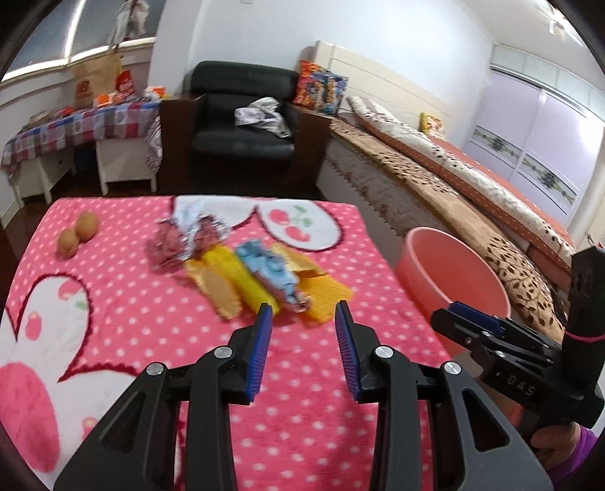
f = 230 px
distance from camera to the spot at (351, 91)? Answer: around 1.527 m
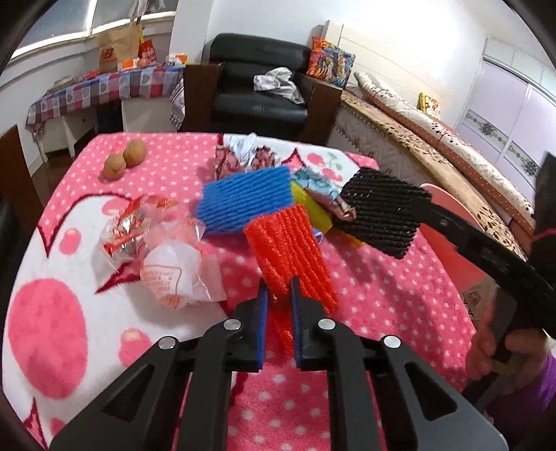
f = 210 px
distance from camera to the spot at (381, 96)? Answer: around 1.075 m
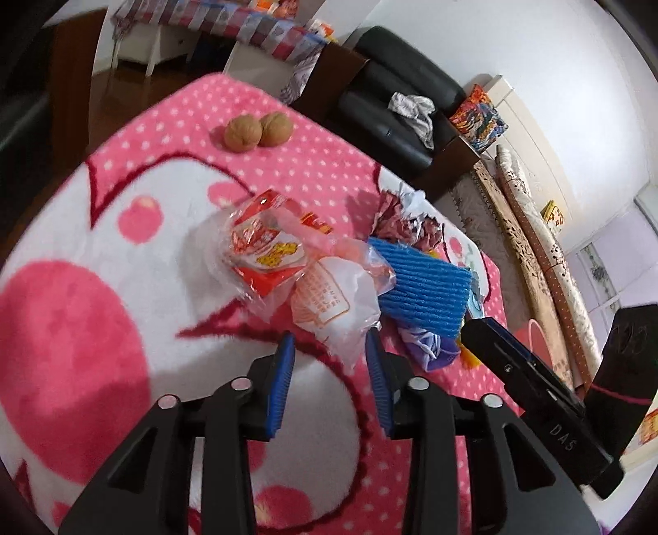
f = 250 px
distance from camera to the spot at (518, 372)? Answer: around 0.100 m
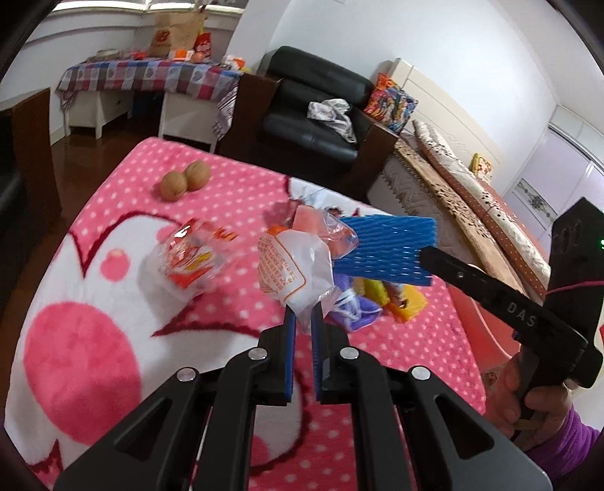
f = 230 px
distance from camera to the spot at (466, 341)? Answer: around 0.256 m
